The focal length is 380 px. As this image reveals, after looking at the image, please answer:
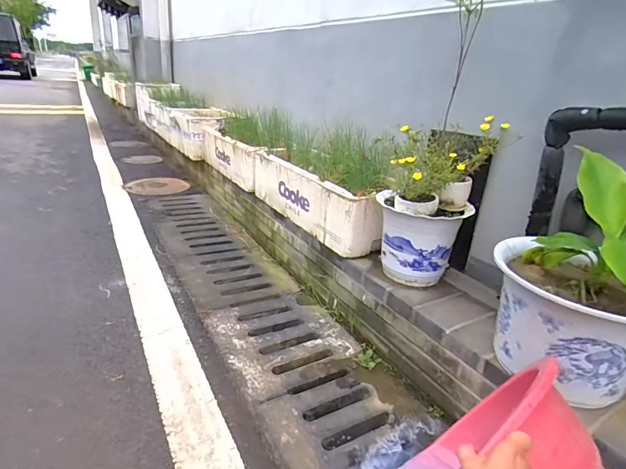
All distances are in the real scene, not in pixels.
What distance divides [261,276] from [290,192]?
16.68 inches

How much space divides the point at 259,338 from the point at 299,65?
5.192 ft

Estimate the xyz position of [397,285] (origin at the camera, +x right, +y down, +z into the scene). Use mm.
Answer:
(280, 170, 1263)

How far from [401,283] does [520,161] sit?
1.658 ft

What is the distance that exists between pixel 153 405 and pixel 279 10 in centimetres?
213.9

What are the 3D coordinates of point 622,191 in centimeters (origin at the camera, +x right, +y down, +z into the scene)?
(60.5, -8.5, 76.2)

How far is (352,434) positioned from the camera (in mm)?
1037

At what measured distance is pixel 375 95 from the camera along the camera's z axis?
5.239 ft

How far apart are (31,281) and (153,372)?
877 mm

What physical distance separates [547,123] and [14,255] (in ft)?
7.29

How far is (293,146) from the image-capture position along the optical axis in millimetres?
1849

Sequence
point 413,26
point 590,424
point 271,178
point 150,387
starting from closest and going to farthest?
point 590,424 < point 150,387 < point 413,26 < point 271,178

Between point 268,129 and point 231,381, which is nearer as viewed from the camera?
point 231,381

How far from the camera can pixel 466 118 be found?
1.24 meters

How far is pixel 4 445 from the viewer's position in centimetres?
88.9

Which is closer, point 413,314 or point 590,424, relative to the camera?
point 590,424

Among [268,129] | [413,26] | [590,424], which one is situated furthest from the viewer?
[268,129]

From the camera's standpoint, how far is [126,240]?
6.338ft

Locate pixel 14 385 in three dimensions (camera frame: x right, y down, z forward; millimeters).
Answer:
(-865, 439, 1054)

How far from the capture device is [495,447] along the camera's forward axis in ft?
1.52

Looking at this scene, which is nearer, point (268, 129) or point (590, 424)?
point (590, 424)

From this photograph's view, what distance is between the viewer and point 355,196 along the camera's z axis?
1.34 meters

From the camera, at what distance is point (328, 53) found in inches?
75.95
